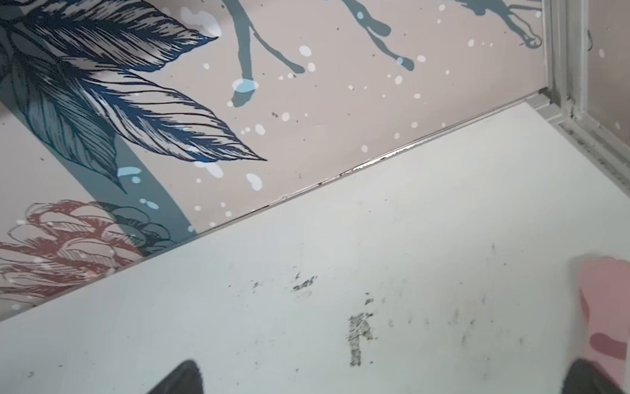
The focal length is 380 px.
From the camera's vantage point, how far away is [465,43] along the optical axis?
45.2 cm

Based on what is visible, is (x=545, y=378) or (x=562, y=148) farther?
(x=562, y=148)

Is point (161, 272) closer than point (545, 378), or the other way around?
point (545, 378)

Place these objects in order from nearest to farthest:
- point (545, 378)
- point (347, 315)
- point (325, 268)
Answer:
1. point (545, 378)
2. point (347, 315)
3. point (325, 268)

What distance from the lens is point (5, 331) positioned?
609 millimetres

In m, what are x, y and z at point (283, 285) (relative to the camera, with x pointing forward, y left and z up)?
(0.439, 0.030, -0.089)

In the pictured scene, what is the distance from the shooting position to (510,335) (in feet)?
0.947

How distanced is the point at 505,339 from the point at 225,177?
0.412 metres

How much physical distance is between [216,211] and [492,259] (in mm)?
401

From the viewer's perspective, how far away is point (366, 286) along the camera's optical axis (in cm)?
38.6

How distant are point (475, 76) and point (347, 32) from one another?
7.29 inches

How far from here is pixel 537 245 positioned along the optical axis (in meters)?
0.325

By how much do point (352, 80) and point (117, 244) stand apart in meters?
0.412

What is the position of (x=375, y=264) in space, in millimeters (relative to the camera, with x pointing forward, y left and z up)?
(399, -67, -66)

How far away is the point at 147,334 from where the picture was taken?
48.2 cm

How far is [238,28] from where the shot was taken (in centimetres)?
44.9

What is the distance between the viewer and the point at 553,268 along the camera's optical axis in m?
0.305

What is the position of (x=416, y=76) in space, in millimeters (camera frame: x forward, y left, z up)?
(481, -138, 151)

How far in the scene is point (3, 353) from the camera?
1.882 feet

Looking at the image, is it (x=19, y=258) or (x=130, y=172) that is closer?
(x=130, y=172)

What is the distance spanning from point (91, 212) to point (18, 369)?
7.21 inches

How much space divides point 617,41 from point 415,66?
0.234 metres

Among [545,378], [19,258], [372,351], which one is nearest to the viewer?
[545,378]
